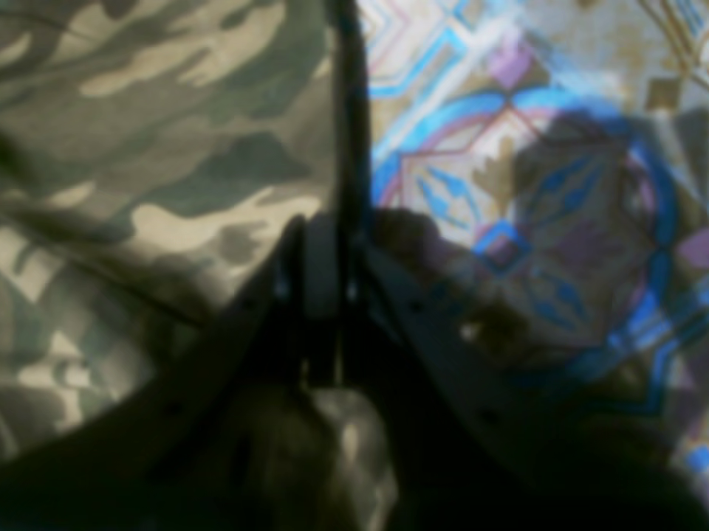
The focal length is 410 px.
**Can you tell how far pixel (113, 26) is from the camera? Round it.**
5 inches.

**Distance of pixel (173, 52) from the lens? Round it.**
5 inches from the camera.

**Work out how far pixel (261, 208) is from the camera's viewpoint. Round it.**
It's 5 inches away.

**distance from camera to pixel (5, 205)? Round it.**
Pixel (5, 205) sits about 5 inches away.

**What's the z-distance of pixel (529, 240) from the camera? Round it.**
5 inches, roughly.

**Quick check: how far is pixel (113, 26) from pixel (682, 448)? Round it.**
approx 9 inches

**Depth estimate for pixel (610, 400), please. Round it.**
Its depth is about 5 inches.

